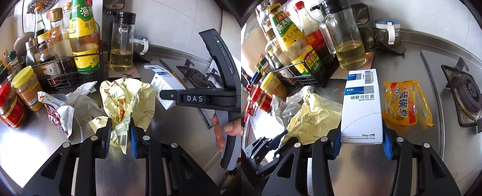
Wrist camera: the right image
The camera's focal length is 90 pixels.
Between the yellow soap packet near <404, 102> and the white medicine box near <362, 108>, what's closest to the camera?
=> the white medicine box
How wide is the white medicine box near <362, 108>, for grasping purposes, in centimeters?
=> around 4.4 cm
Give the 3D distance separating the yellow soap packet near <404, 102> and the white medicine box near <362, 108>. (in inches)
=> around 2.8 in
